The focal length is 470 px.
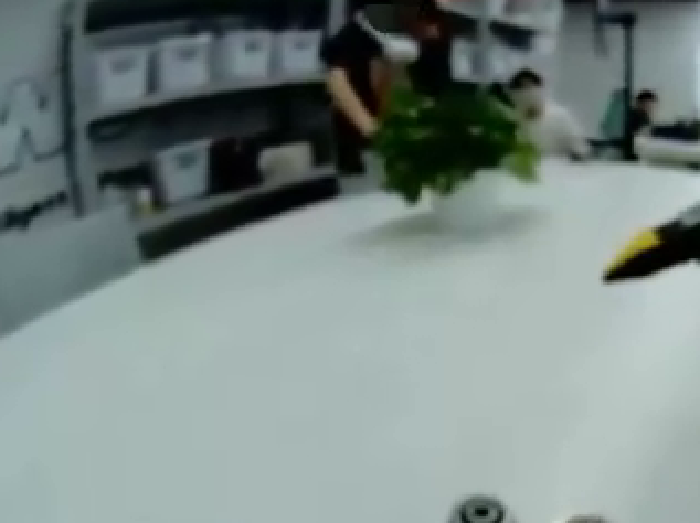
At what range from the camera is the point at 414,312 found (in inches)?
24.44

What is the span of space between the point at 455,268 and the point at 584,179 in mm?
882

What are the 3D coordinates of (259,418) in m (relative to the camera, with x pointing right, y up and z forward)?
(-0.098, -0.151, 0.452)

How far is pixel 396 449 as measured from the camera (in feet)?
1.226

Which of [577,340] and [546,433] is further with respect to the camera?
[577,340]

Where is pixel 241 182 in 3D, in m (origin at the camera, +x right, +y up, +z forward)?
(-0.583, 0.414, 2.407)

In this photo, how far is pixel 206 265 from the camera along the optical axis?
1008 millimetres

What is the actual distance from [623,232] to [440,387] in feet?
2.006

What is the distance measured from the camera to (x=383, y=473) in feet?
1.146

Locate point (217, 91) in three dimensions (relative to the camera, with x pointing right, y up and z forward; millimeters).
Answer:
(-674, 794, 2084)

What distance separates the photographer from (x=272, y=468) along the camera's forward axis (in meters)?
0.379

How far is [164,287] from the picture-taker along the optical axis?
0.922 m

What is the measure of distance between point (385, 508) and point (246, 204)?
2.653 metres

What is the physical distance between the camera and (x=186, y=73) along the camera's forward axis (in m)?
2.026

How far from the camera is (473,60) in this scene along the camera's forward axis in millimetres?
3456

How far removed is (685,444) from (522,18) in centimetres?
419.5

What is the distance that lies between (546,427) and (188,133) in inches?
105.67

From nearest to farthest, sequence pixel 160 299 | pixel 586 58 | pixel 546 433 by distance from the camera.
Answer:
pixel 546 433
pixel 160 299
pixel 586 58

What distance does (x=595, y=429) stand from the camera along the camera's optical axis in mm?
339

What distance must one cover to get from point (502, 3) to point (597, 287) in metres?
3.599

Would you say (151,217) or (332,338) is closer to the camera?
(332,338)

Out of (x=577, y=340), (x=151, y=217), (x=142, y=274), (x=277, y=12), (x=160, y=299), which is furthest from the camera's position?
(x=277, y=12)

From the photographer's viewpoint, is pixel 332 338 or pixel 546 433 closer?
pixel 546 433
